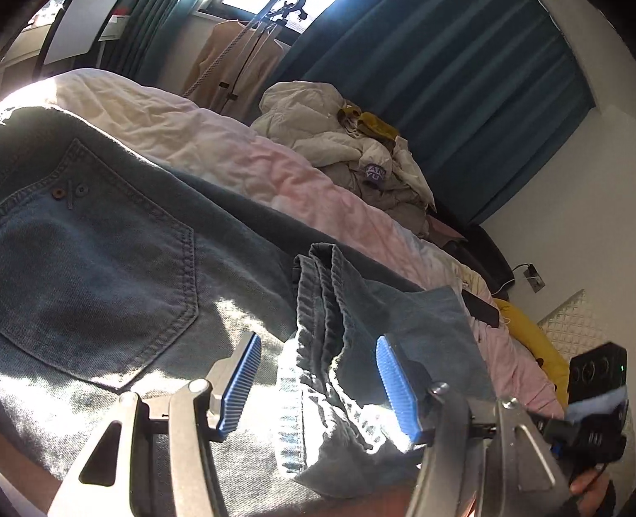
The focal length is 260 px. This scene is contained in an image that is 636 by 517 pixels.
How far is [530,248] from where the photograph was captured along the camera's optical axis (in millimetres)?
1224

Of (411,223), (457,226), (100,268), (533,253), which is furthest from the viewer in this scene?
(457,226)

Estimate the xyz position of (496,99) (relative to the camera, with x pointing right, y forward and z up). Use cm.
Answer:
(106.3, 100.3, 96.6)

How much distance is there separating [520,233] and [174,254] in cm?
190.3

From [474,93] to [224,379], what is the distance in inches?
65.77

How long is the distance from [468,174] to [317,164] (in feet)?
3.860

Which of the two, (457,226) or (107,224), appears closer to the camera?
(107,224)

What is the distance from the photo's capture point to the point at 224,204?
0.217m

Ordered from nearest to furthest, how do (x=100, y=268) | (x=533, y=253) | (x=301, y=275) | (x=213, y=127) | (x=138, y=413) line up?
1. (x=138, y=413)
2. (x=100, y=268)
3. (x=301, y=275)
4. (x=213, y=127)
5. (x=533, y=253)

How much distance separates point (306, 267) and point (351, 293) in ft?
0.185

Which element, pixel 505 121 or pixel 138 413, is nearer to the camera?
pixel 138 413

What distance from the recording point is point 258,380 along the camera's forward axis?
148 millimetres

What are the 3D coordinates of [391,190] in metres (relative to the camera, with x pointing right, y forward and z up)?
(0.291, 0.958, 0.271)

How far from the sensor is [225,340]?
5.98 inches

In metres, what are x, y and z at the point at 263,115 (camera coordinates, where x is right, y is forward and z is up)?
(-0.199, 0.809, 0.524)

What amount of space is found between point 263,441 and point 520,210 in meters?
2.011

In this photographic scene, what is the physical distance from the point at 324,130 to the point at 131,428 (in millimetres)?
993

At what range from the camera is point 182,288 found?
152 mm

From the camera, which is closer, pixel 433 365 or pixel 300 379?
pixel 300 379

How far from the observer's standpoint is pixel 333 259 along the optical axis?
248 millimetres

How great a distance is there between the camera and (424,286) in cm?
44.2

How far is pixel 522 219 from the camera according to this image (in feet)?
4.412

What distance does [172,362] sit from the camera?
0.117 m
